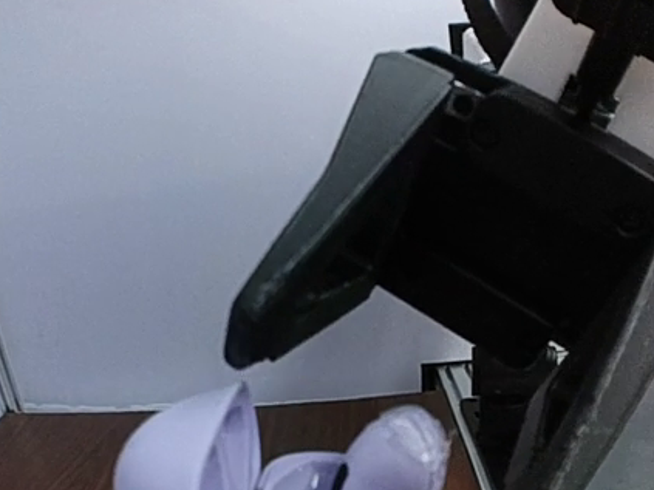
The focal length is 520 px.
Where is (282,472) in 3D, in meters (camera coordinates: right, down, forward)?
(-0.008, 0.039, 0.083)

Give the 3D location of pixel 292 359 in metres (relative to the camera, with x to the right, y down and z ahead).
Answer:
(-0.049, 0.165, 0.739)

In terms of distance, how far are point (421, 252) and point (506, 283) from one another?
2.5 cm

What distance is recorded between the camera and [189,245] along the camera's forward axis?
71.9 cm

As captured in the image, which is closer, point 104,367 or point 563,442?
point 563,442

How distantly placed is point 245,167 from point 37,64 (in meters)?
0.37

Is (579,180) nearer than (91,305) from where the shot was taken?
Yes

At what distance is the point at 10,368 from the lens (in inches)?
30.10

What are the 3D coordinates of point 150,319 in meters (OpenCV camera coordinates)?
(-0.263, 0.108, 0.741)

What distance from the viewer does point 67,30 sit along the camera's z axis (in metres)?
0.66

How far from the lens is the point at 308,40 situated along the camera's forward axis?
666 mm

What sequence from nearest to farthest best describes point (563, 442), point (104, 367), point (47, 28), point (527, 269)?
point (563, 442) < point (527, 269) < point (47, 28) < point (104, 367)

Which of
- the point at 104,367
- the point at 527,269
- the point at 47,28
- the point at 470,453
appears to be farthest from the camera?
the point at 104,367

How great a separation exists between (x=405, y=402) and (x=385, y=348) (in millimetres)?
98

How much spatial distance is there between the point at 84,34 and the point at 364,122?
2.374ft

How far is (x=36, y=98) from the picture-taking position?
0.68m

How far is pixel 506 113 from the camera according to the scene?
116mm

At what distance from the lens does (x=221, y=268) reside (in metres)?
0.72

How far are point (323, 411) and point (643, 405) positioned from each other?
0.42 metres

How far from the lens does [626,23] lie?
0.313 feet

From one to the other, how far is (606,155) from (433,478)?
8.1cm

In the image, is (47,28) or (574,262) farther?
(47,28)

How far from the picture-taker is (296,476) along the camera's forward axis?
0.272 feet
